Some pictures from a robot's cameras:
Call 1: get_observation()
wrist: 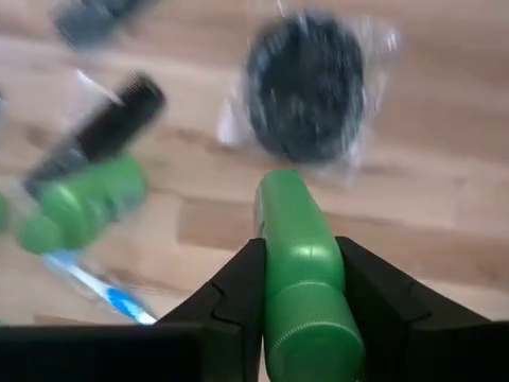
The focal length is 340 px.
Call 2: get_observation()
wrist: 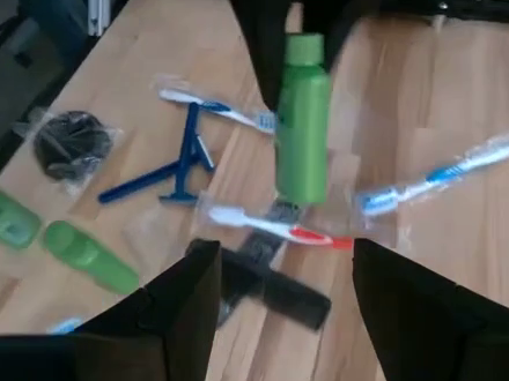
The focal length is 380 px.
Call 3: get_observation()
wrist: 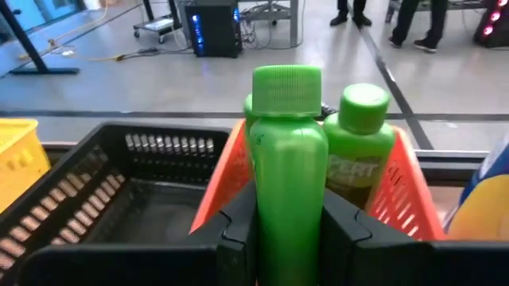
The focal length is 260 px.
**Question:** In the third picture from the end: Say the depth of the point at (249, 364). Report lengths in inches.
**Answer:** 2.7 inches.

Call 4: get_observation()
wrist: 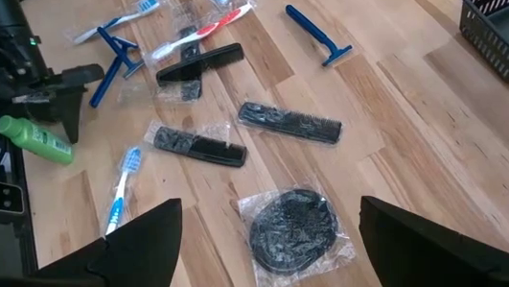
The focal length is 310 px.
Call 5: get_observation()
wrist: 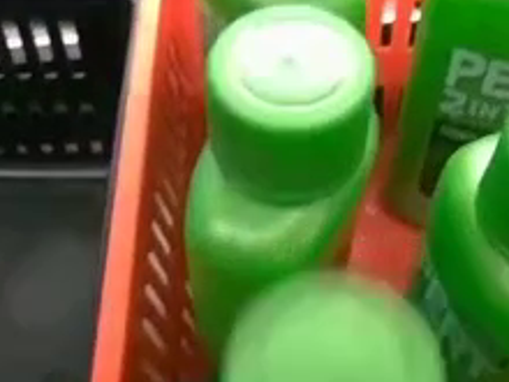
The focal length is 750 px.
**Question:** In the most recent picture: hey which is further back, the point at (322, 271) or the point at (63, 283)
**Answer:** The point at (63, 283).

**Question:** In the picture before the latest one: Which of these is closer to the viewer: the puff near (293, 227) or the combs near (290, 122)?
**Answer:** The puff.

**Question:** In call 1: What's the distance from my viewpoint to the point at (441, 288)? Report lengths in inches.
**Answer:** 10.7 inches.

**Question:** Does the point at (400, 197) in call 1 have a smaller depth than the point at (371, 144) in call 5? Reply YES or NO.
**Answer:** NO.

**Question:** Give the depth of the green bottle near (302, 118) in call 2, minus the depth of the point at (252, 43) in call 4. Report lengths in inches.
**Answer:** -8.9 inches.

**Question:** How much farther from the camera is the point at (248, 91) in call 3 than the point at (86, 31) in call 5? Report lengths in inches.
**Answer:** 72.3 inches.

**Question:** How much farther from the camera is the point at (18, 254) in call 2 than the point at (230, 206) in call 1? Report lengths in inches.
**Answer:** 3.4 inches.

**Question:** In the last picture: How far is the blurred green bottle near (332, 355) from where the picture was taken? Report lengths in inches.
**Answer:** 3.4 inches.

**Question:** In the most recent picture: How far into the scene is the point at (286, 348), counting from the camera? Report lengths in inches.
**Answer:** 3.5 inches.

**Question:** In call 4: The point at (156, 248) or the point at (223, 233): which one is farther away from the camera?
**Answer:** The point at (223, 233).

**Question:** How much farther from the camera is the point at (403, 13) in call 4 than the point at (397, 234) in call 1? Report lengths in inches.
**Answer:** 5.5 inches.

